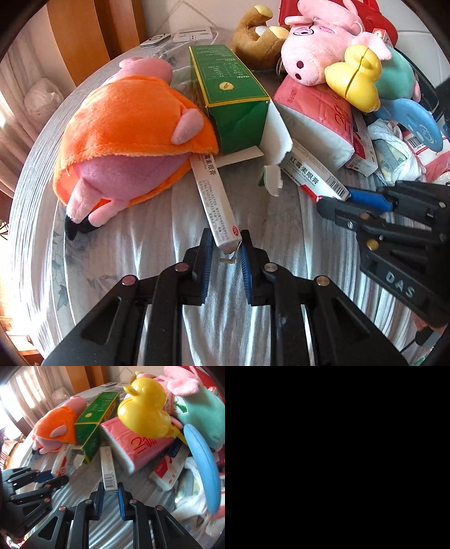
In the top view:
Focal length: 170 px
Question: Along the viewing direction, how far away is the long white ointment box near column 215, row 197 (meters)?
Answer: 0.109 m.

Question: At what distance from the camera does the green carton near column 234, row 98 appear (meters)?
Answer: 0.118 m.

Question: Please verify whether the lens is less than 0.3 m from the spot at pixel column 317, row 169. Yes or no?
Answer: Yes.

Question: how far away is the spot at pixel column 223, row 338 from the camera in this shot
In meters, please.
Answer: 0.092 m.

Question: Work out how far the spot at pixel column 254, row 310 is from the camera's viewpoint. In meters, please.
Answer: 0.103 m.

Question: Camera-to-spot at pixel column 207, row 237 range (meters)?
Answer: 0.104 m.

